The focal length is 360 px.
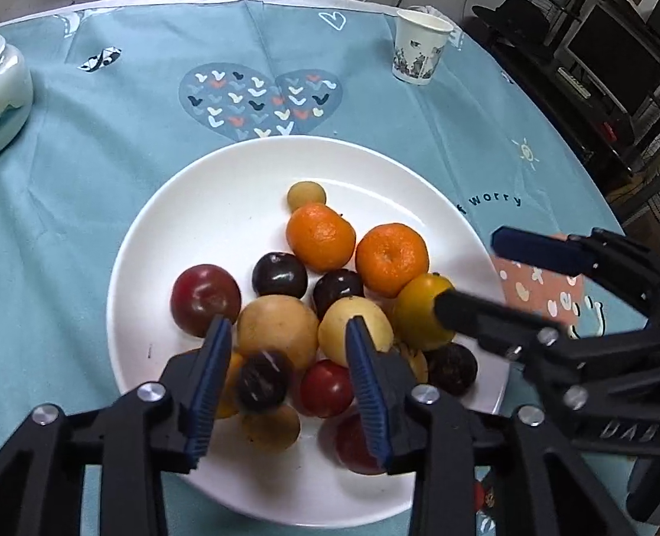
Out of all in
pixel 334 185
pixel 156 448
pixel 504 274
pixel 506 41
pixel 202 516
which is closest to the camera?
pixel 156 448

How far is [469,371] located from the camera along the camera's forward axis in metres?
0.213

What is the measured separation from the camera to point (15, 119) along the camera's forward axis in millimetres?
196

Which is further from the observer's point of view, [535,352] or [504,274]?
[504,274]

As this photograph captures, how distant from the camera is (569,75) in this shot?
869mm

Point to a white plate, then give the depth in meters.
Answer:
(222, 217), 0.230 meters

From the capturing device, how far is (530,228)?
0.333m

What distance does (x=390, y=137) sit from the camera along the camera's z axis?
336 millimetres

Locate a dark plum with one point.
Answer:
(262, 379)

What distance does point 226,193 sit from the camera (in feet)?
0.761

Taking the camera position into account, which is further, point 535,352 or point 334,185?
point 334,185

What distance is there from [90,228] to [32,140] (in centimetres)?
11.9

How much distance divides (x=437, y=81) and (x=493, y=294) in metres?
0.311

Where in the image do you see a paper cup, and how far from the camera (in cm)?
(422, 46), 35.4 cm

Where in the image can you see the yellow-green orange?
(422, 310)

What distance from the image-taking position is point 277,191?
0.819 ft

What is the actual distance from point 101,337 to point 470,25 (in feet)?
4.811

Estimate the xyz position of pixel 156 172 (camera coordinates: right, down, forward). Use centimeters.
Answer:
(-12.9, -7.0, 24.2)

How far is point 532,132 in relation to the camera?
421 mm

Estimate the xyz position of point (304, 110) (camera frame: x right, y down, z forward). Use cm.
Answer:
(-2.2, -14.9, 32.1)

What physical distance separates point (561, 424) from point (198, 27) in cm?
47.2
